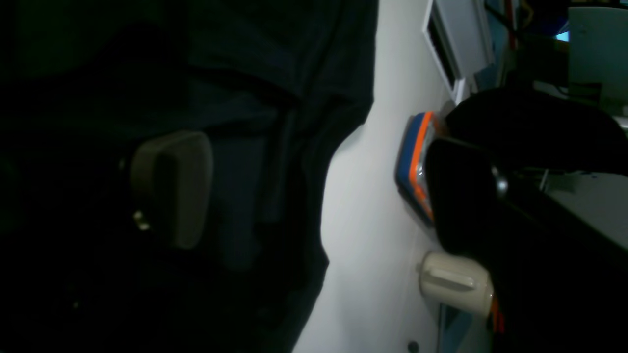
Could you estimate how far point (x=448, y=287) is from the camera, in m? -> 0.400m
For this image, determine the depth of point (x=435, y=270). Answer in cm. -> 41.2cm
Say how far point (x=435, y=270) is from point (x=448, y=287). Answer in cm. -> 2.8cm
